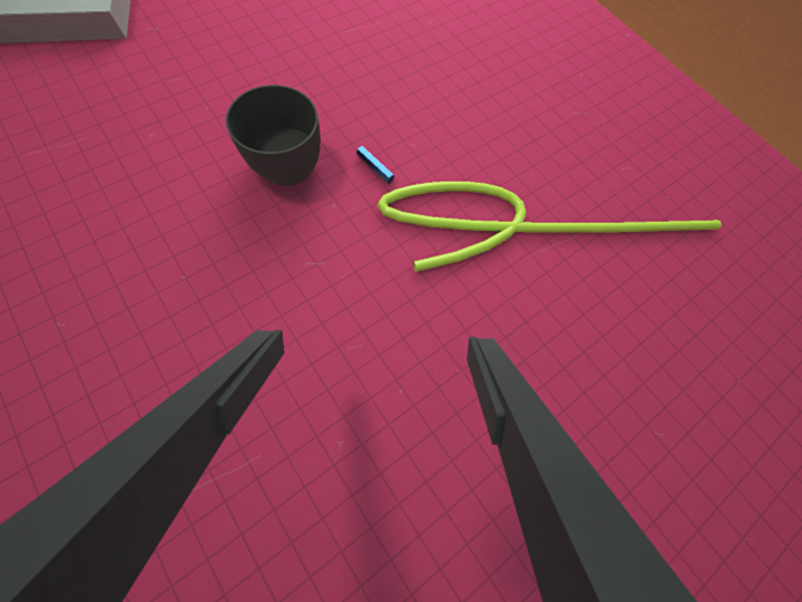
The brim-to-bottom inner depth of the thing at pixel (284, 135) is 0.028 m.
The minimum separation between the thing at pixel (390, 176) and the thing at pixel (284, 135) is 0.025 m.
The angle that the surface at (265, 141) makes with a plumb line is 89 degrees.
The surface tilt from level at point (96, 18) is 89 degrees.
